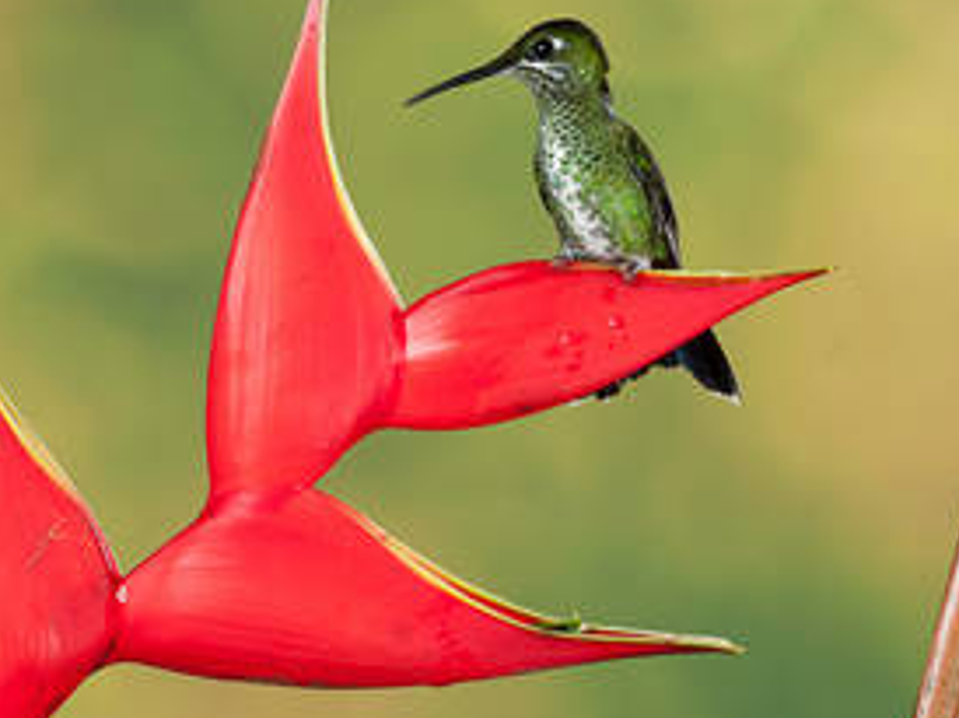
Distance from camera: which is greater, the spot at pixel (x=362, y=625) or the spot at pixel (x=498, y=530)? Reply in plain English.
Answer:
It's the spot at pixel (x=498, y=530).
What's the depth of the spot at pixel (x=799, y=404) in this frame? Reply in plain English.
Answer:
The depth is 580 millimetres.
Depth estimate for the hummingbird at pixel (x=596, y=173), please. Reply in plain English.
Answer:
The camera is 542 millimetres from the hummingbird at pixel (x=596, y=173).
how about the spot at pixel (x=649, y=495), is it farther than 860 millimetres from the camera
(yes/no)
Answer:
no
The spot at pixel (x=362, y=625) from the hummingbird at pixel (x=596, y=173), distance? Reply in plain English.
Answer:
Somewhere around 143 millimetres.
